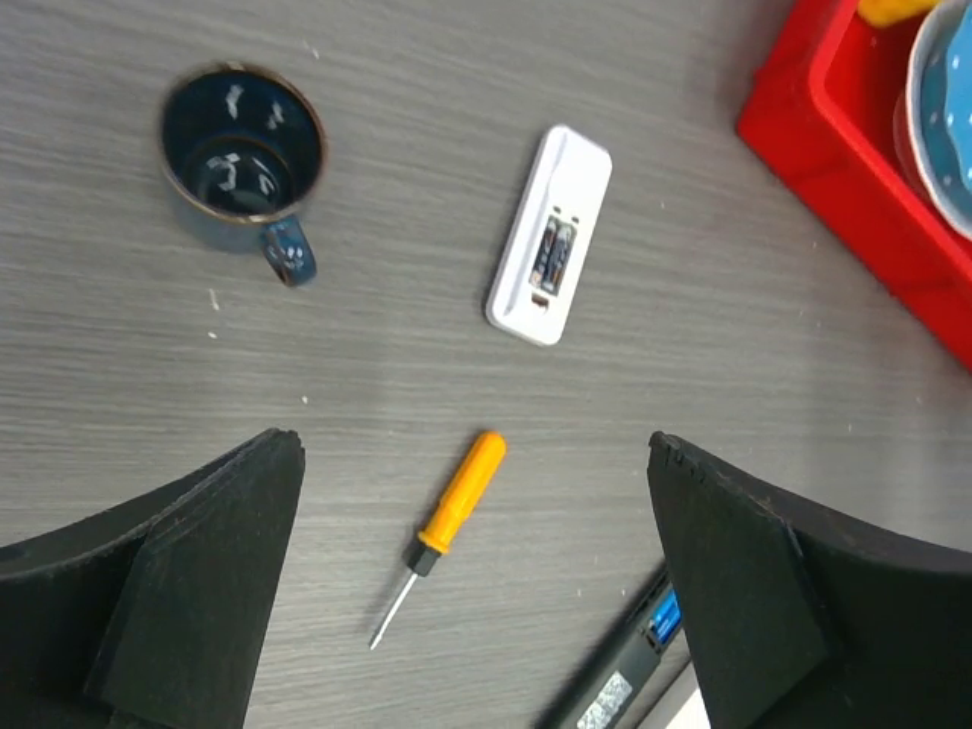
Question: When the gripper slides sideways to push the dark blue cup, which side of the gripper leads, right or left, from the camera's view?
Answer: left

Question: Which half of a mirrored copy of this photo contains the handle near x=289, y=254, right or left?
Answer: right

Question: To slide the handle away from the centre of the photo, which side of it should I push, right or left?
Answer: right

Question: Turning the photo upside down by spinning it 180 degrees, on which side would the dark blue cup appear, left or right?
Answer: right

